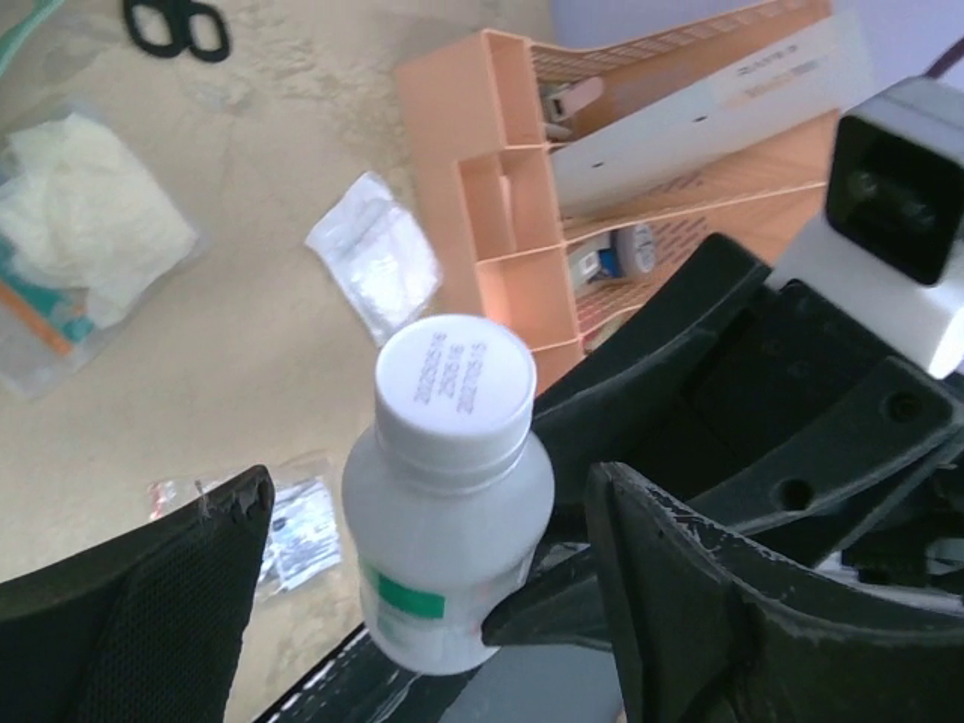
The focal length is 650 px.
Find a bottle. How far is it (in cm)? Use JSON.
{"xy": [449, 473], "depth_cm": 11.6}
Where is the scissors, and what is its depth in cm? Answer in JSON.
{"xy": [205, 53], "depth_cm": 37.2}
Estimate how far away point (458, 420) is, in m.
0.11
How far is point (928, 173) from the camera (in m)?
0.16
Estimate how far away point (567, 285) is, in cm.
54.3
